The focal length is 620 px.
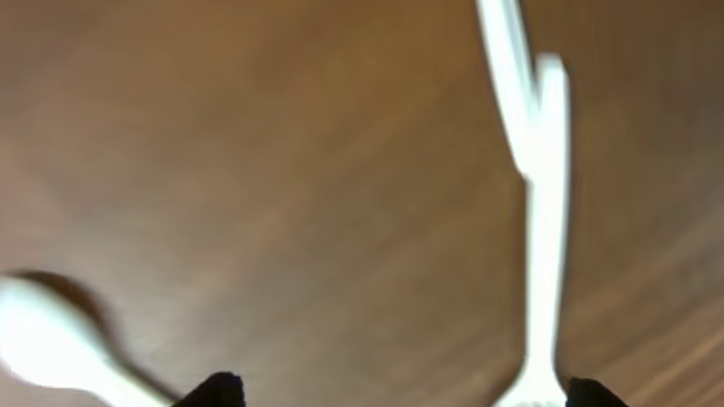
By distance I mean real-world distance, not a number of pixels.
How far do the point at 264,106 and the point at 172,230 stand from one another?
5.4 centimetres

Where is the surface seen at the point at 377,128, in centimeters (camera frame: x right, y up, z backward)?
(0.5, 2.4, -19.9)

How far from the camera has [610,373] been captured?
0.652 ft

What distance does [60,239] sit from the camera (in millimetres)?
225

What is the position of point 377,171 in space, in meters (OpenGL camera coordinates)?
(0.005, 0.011, -0.201)

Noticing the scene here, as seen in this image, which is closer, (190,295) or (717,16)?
(717,16)

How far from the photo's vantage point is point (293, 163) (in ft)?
0.674

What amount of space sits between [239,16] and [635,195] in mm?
138

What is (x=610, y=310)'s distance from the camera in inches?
7.69

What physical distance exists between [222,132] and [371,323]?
8.1 cm

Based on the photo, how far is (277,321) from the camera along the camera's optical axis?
0.216 metres

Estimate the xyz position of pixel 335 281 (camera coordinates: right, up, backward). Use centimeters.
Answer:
(-0.9, -2.6, -21.0)

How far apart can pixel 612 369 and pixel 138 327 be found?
16.2 centimetres

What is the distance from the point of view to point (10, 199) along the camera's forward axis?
0.740ft

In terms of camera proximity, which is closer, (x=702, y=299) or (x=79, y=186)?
(x=702, y=299)

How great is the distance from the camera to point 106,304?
0.226 m

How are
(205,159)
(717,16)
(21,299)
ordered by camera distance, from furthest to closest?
1. (21,299)
2. (205,159)
3. (717,16)

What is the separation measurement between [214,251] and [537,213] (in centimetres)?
10.8

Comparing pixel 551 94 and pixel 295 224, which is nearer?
pixel 551 94

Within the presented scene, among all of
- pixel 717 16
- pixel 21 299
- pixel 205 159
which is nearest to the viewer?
pixel 717 16

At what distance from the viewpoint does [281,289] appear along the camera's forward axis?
0.700 ft

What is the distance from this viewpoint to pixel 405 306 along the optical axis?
0.679ft

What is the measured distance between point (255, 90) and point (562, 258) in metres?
0.113
